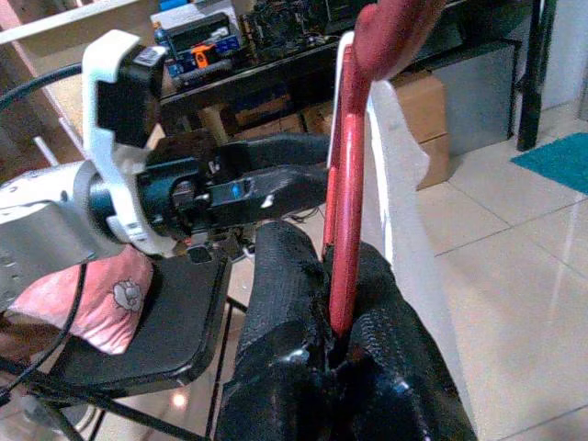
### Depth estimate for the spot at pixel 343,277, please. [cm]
Approx. 6.2 cm.

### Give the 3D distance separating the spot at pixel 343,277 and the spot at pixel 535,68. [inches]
Approx. 63.3 in.

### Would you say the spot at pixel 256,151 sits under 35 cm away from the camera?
Yes.

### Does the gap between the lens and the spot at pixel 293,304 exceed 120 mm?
No.

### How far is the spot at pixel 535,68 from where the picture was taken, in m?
Approx. 1.318 m.

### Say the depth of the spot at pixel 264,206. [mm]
Approx. 192 mm.

